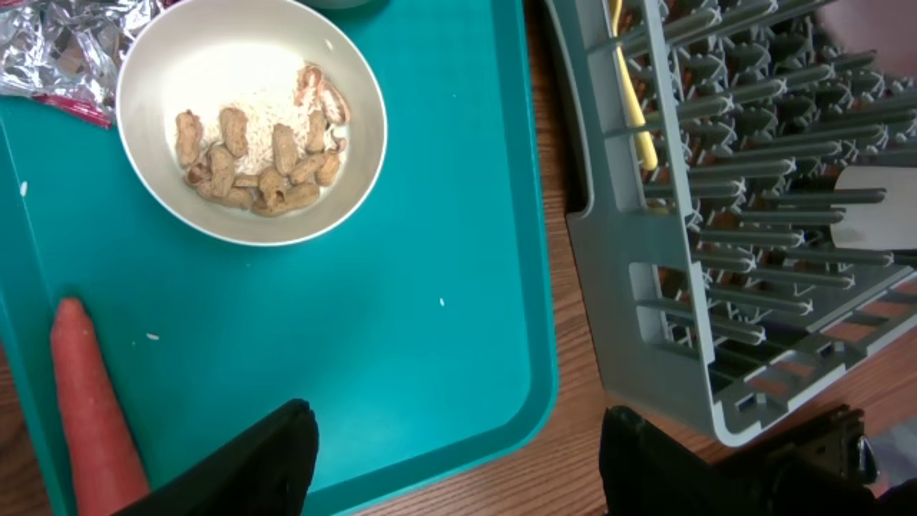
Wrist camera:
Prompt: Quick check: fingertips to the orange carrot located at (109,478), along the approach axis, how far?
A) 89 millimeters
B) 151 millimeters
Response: A) 89 millimeters

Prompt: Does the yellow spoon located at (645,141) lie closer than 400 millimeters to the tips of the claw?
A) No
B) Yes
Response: B) Yes

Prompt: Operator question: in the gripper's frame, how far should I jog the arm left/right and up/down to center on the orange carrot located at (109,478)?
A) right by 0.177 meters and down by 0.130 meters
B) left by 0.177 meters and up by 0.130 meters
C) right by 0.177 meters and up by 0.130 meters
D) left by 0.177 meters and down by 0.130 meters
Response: D) left by 0.177 meters and down by 0.130 meters

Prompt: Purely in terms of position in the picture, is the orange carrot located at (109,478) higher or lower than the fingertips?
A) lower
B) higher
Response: A) lower

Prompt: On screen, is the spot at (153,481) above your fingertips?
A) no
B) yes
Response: A) no

